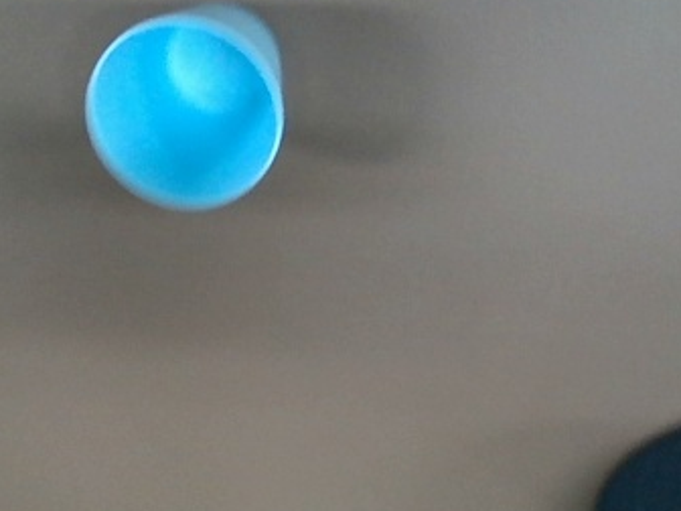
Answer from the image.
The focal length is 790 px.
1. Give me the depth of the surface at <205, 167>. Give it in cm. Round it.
approximately 35 cm
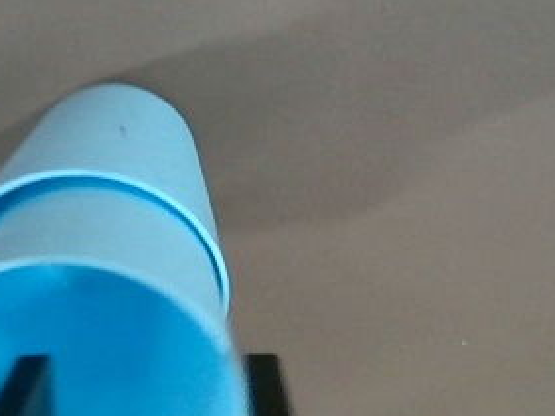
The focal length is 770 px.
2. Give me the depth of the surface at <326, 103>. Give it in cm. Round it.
approximately 28 cm
